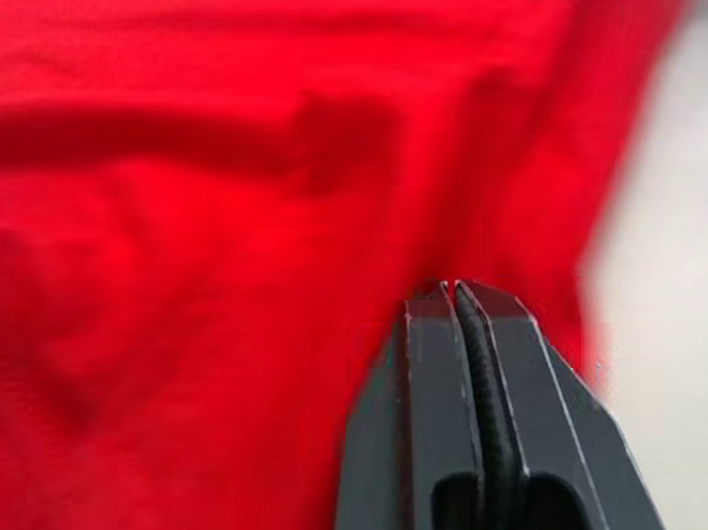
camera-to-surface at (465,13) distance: 0.172 m
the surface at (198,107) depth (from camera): 0.136 m
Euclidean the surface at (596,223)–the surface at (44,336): 0.119 m
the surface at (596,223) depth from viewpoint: 0.127 m
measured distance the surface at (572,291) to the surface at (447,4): 0.111 m
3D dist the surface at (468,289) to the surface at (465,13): 0.123 m
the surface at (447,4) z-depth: 0.178 m
